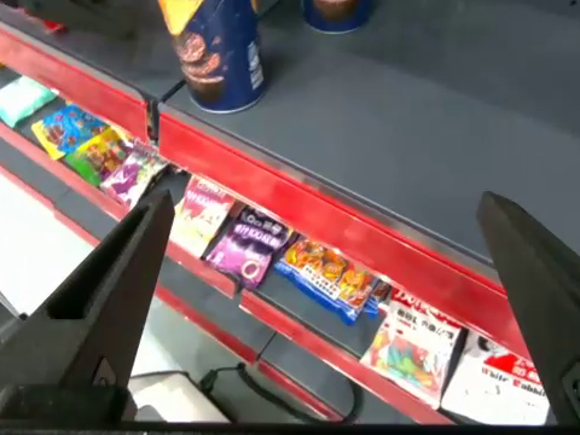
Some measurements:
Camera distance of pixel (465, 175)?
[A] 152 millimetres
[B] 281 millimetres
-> B
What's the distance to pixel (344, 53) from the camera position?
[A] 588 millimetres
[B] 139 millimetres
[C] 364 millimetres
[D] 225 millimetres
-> C
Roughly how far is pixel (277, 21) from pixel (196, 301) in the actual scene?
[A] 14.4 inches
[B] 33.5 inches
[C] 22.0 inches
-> B
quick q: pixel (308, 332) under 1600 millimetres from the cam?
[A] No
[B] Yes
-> B
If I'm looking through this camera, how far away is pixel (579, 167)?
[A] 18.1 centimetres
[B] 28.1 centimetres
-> B
